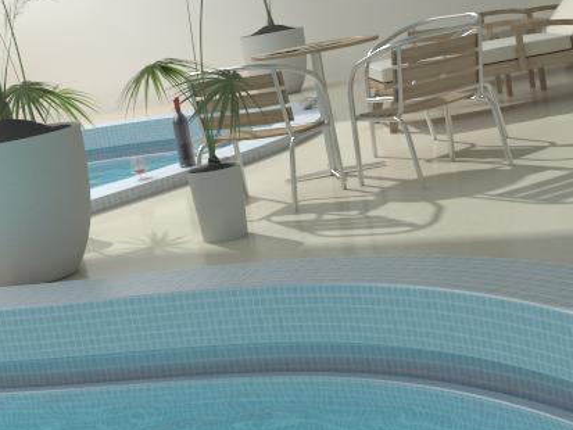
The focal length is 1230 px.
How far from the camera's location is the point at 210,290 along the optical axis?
4.31m

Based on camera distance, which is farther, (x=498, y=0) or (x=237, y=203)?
(x=498, y=0)

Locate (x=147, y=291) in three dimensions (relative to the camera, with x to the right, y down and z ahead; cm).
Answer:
(-50, 28, 442)

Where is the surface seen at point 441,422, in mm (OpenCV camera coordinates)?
(448, 603, 3668)

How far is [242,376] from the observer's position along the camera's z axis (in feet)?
14.3

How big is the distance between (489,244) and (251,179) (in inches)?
109

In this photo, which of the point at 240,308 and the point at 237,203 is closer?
the point at 240,308

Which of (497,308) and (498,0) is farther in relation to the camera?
(498,0)

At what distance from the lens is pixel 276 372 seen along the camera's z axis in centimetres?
435

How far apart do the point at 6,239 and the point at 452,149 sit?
2.61 meters

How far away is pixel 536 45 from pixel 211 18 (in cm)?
608

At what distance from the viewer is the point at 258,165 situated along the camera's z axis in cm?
773

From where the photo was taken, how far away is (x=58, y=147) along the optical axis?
5111 millimetres

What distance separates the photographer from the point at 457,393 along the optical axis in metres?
3.88

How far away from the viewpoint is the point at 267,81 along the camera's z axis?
5.94m

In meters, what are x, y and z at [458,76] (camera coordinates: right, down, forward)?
(0.84, -0.68, 6.15)

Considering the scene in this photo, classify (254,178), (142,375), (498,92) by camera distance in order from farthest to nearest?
1. (498,92)
2. (254,178)
3. (142,375)

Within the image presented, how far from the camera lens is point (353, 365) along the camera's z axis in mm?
4268

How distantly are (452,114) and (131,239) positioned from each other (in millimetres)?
3355

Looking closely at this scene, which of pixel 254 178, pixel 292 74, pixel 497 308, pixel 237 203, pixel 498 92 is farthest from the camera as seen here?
pixel 292 74

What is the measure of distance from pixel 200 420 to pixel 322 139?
4.66m

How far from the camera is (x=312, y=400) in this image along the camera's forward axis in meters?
4.03

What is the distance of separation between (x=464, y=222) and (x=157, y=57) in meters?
9.26
